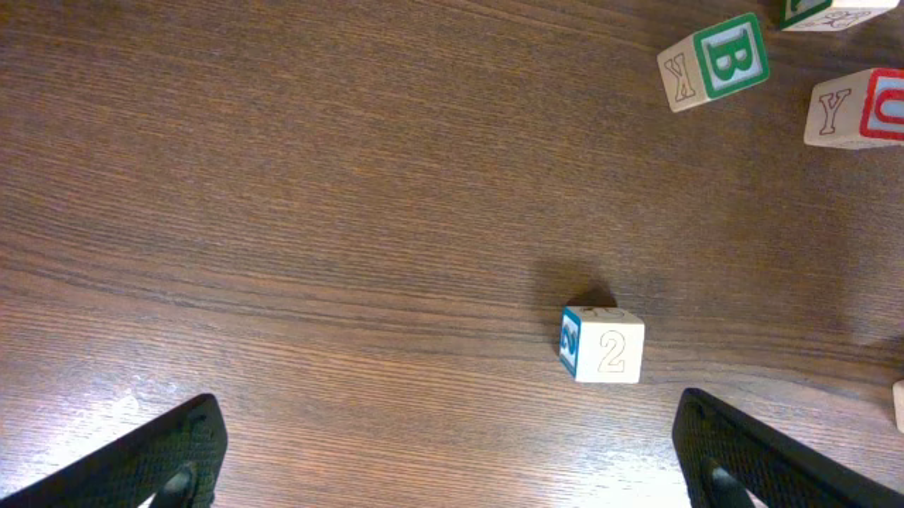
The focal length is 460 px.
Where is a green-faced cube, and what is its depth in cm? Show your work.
Position in the image: (714, 64)
Opposite edges: (701, 31), (725, 95)
Size in the image = √((725 − 701)² + (95 − 31)²) = 68 px
Real size ≈ 2.9 cm
Depth = focal length × real size / size in the image = 460 × 2.9 / 68 = 19.6 cm
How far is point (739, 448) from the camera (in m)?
0.075
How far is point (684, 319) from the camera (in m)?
0.244
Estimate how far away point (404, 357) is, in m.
0.239
